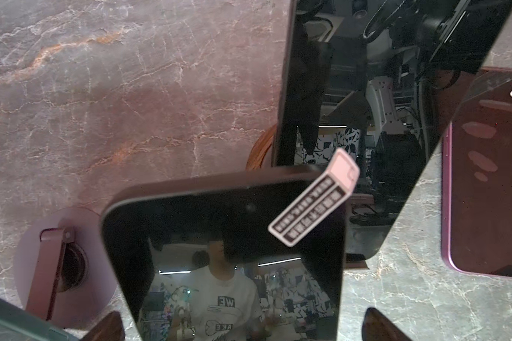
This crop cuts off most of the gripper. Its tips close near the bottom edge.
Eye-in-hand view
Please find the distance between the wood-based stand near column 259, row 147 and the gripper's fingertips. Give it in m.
roughly 0.132 metres
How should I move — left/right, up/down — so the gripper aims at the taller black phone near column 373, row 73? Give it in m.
0.049 metres right, 0.078 metres up
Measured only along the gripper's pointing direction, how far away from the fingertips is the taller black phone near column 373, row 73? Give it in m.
roughly 0.038 metres
